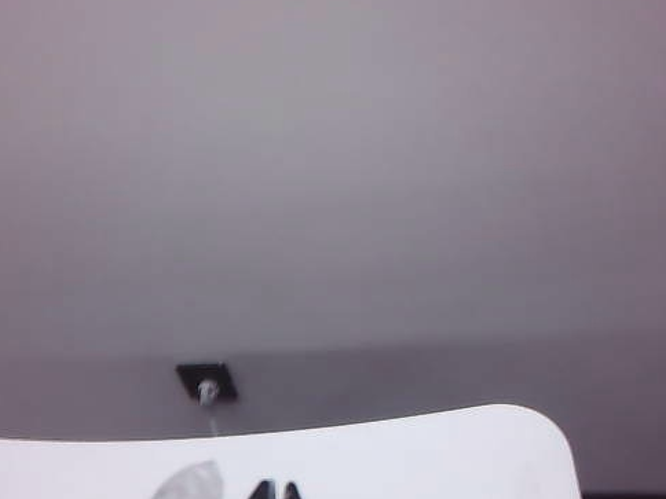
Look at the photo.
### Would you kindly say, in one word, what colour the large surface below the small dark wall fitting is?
White

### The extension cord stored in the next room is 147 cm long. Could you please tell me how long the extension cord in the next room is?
147 cm

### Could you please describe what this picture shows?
A blurry view shows a plain greyish-purple background with a small dark four-sided fitting on it, and a large white surface with a rounded corner along the bottom.

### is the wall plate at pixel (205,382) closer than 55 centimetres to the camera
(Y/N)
N

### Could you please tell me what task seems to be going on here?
No clear task is visible

